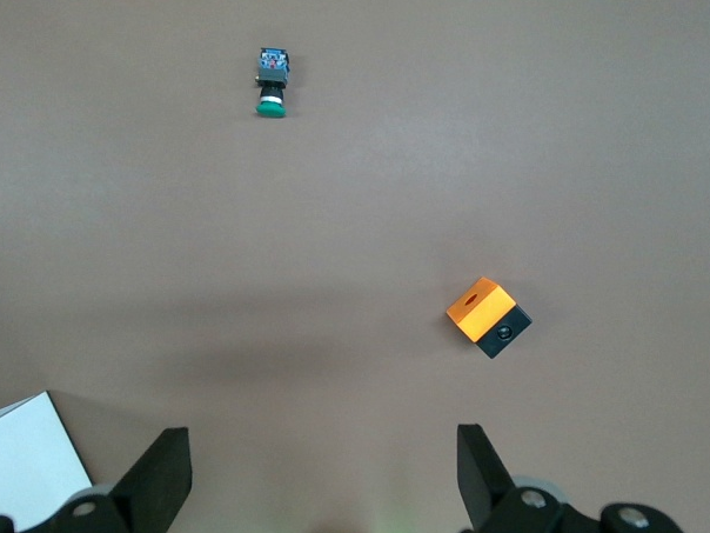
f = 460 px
* **the orange block at (487, 315) range from camera:** 22 in
* **true distance the button at (270, 84) to the surface at (427, 255):** 12 in
* **the button at (270, 84) z-depth:** 23 in
